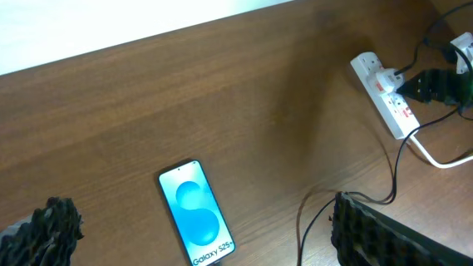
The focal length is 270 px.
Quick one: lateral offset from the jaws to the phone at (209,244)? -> Seen from the wrist camera, the phone at (209,244) is offset from the fingertips by 0.3 cm right.
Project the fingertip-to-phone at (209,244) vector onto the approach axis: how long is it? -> Moving straight along its axis, the tool tip reaches the level of the phone at (209,244) after 22.1 cm.
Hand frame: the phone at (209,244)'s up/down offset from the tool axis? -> The end-effector-frame vertical offset from the gripper line to the phone at (209,244) comes out to 29.5 cm down.
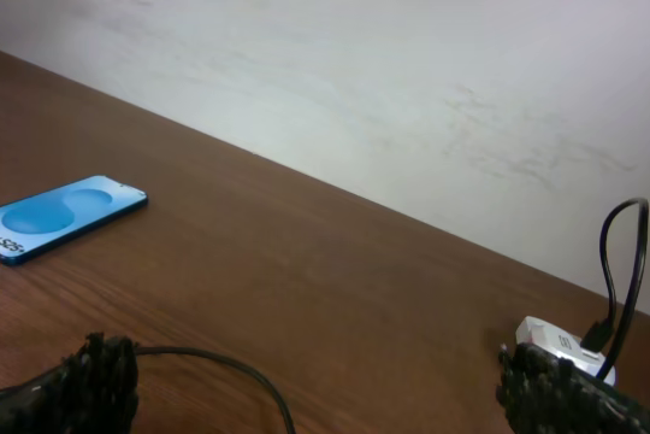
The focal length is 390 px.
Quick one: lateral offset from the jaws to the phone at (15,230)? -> Seen from the wrist camera, the phone at (15,230) is offset from the fingertips by 27.3 cm left.
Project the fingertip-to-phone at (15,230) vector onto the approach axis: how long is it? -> Moving straight along its axis, the tool tip reaches the level of the phone at (15,230) after 22.7 cm.
